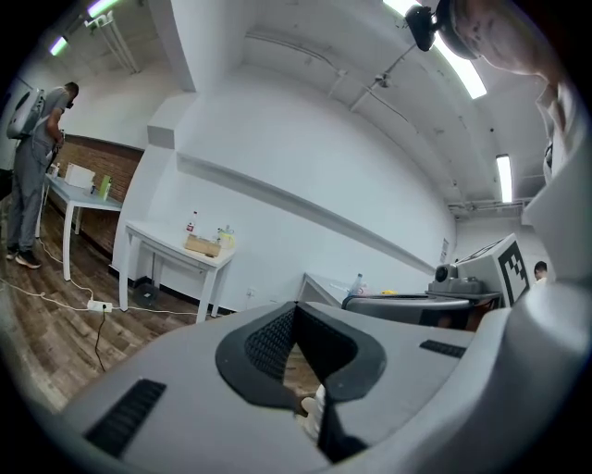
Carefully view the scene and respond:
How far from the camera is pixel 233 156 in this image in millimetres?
1173

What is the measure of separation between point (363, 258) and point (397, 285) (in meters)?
1.001

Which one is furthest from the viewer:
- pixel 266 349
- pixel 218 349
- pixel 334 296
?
pixel 334 296

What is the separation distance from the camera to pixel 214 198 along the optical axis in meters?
1.287

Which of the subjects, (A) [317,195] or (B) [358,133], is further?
(B) [358,133]

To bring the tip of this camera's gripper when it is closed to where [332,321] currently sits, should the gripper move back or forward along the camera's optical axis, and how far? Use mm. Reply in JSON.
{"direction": "back", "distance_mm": 35}

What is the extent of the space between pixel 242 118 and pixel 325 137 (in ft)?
3.084

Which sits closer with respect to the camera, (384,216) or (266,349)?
(266,349)

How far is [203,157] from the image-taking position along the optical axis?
1099 millimetres

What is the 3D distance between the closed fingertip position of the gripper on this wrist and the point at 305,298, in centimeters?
153.9

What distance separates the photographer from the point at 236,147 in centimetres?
117.6

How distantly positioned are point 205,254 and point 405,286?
2956mm

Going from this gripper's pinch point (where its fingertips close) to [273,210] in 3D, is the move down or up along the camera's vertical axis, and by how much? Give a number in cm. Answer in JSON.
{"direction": "up", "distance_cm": 31.3}

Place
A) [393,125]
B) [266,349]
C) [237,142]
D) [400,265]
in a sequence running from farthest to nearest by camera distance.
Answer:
[400,265], [393,125], [237,142], [266,349]

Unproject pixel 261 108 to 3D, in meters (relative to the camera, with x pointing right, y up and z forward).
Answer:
(-0.371, 1.408, 1.216)

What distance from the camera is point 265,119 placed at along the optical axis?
123.3 cm

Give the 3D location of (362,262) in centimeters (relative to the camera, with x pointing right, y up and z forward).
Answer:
(90.2, -36.4, 174.7)

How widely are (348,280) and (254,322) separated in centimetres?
186.7

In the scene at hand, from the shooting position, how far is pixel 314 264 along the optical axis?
1.580 m

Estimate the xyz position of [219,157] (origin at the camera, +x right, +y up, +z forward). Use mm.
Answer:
(-716, 740, 1141)

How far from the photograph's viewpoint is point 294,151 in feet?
4.339

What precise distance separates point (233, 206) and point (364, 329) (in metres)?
1.479

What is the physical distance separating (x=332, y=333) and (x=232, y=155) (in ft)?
4.957

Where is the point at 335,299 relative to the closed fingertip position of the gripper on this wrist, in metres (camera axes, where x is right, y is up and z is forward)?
(0.295, -0.427, 0.858)

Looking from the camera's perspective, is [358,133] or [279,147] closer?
[279,147]

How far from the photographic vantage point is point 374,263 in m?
1.802

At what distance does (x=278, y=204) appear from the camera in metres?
1.450
